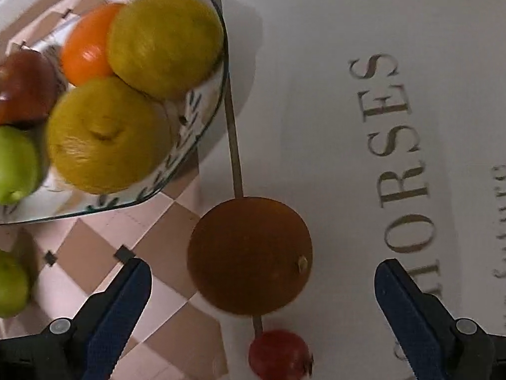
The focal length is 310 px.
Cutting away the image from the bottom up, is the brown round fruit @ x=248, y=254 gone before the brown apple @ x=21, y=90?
yes
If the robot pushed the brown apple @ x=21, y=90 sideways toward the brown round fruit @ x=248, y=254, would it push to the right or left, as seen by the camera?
right
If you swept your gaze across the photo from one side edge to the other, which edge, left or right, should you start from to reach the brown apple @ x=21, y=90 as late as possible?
right
